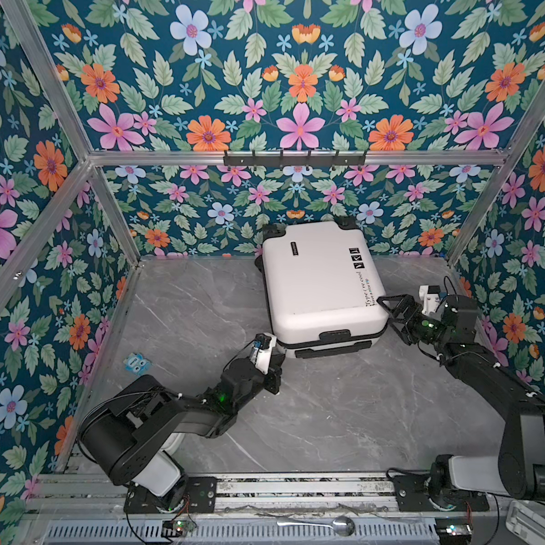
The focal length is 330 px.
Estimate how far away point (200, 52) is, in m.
0.753
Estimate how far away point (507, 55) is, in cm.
76.7
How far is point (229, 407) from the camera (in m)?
0.705
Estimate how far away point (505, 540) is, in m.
0.695
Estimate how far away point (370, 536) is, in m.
0.707
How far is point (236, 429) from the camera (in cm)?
84.9
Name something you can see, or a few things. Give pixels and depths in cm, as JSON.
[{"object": "black hook rail", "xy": [253, 159], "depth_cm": 93.7}, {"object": "metal spoon", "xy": [344, 527], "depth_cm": 68.6}]
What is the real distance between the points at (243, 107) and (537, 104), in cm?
73.5
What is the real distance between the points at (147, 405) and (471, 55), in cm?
99.7
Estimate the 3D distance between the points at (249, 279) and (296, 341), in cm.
37.9
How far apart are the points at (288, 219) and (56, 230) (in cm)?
67.2
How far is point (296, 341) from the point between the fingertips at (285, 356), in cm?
5.3
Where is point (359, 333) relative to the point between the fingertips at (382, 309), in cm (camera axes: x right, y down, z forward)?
-5.9, 6.3, 0.1
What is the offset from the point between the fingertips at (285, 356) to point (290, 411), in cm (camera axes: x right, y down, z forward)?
1.4, 14.6, 0.2
